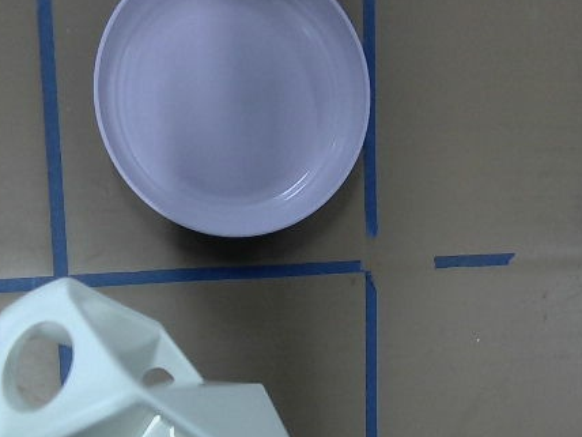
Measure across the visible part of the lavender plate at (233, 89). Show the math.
Real size ≈ 20.6 cm
Edges: (93, 93), (370, 93)
Apparent size = 370 - 93 = 277 px
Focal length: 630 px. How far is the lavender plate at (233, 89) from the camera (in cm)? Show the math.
Distance = focal length · real size / apparent size = 630 · 20.6 / 277 = 46.9 cm
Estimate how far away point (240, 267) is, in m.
0.49
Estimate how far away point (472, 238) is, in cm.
54.5
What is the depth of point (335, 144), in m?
0.48
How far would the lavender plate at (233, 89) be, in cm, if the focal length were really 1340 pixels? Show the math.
Distance = focal length · real size / apparent size = 1340 · 20.6 / 277 = 99.7 cm
